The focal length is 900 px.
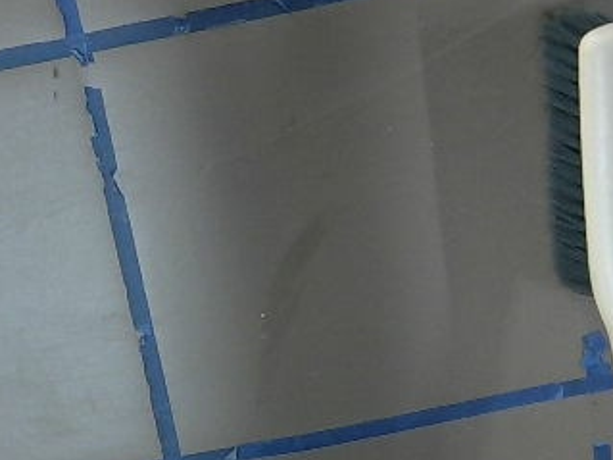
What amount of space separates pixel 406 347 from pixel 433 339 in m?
0.015

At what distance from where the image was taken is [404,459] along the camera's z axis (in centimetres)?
52.3

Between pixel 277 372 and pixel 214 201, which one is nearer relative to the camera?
pixel 214 201

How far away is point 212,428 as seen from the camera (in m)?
0.505

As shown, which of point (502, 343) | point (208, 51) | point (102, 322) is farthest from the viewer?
point (502, 343)

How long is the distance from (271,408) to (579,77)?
0.236 m

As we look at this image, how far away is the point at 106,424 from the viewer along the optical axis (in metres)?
0.494

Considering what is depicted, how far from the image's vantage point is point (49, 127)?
442 millimetres

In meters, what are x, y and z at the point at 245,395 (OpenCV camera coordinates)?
(-0.034, 0.092, 0.501)

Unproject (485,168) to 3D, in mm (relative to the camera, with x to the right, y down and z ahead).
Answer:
(92, -32, 479)

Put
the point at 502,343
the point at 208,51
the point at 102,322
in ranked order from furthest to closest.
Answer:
the point at 502,343
the point at 102,322
the point at 208,51

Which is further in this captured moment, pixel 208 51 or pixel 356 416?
pixel 356 416

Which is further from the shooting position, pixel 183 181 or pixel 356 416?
pixel 356 416

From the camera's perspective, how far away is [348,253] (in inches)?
19.05

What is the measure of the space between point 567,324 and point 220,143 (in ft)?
0.707

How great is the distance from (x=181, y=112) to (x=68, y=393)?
0.550 feet

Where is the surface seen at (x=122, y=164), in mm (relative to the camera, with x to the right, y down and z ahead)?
(-94, -33, 454)

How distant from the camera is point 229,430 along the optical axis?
0.507m

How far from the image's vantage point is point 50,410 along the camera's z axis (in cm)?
48.7

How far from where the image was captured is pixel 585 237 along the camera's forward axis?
493 mm

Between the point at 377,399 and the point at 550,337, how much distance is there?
0.100m

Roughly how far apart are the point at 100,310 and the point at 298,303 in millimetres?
106

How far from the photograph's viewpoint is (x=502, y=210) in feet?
1.598
